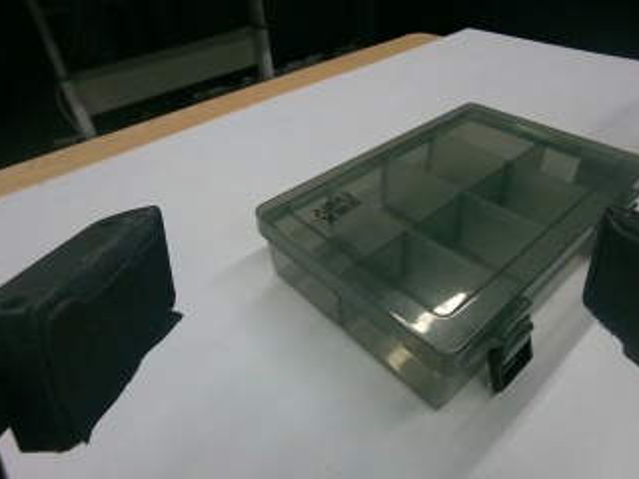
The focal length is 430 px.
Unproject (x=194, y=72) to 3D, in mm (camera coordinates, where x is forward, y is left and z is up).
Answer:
(1603, 452, 609)

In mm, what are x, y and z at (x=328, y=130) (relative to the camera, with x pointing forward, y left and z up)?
(408, -9, 103)

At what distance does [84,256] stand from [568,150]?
11.31 inches

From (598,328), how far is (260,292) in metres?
0.180

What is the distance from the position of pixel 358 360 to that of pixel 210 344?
0.249 feet

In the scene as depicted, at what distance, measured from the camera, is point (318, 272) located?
20.6 cm

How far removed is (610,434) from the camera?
17.0 cm

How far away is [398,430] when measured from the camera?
18.0 centimetres

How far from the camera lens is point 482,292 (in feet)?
0.583

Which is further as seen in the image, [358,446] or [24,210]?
[24,210]

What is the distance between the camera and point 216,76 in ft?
5.455

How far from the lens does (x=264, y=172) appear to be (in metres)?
0.357

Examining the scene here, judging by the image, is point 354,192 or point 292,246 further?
point 354,192

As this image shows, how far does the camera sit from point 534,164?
0.273 m

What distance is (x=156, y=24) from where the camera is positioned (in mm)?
1519

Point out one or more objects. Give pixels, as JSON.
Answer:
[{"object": "box", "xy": [446, 240]}]

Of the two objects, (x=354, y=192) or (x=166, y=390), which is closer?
(x=166, y=390)

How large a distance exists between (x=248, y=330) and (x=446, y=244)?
0.124 metres
